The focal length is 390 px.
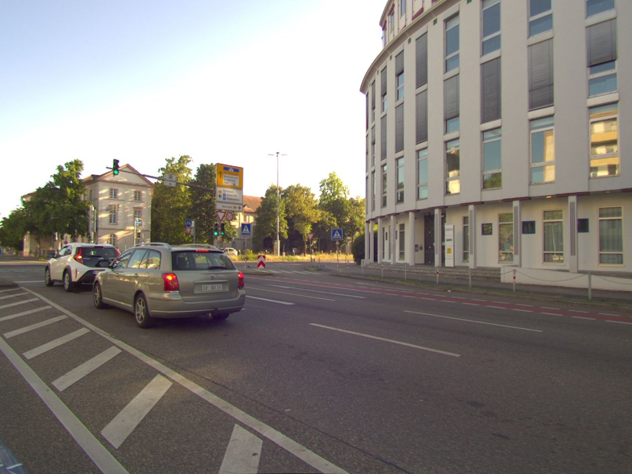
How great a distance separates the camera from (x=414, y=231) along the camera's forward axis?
86.7 feet

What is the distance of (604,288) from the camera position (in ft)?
53.9

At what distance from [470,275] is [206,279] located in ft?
59.2

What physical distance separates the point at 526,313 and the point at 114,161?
20.1 metres

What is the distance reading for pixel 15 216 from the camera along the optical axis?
75187 millimetres

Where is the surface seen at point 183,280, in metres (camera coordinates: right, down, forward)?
(-2.17, 0.70, 6.35)

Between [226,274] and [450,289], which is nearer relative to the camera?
[226,274]

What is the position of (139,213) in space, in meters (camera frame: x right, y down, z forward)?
(-31.18, -4.11, 67.83)

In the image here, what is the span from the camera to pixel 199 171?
6717 cm

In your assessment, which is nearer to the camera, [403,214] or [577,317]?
[577,317]

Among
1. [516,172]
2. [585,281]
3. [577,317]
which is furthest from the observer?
[516,172]

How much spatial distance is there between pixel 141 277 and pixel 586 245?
67.0 ft

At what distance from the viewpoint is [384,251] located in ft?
112

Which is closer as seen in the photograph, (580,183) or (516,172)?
(580,183)

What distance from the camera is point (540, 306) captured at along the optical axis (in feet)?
40.1

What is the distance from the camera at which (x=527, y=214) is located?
70.2ft

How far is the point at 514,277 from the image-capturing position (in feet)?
62.7

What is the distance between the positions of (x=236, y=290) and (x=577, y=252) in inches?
692

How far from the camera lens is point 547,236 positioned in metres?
20.8

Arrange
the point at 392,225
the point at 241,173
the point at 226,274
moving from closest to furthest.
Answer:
1. the point at 226,274
2. the point at 241,173
3. the point at 392,225

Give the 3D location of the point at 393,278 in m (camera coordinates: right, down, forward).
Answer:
(4.46, 2.34, 23.25)

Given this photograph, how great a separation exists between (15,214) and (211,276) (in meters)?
90.3

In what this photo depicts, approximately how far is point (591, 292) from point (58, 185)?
226ft
